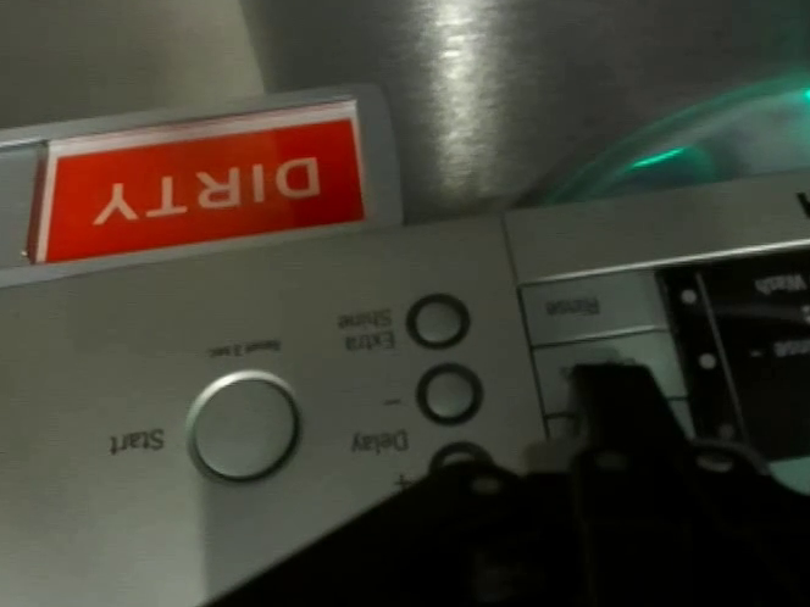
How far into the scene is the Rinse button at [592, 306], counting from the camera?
18.7 cm
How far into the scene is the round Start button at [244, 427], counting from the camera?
17.8 cm
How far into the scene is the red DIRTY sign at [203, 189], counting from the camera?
21.8 cm
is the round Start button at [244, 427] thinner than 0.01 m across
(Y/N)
N
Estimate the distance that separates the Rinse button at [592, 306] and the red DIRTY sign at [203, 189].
9.9 cm
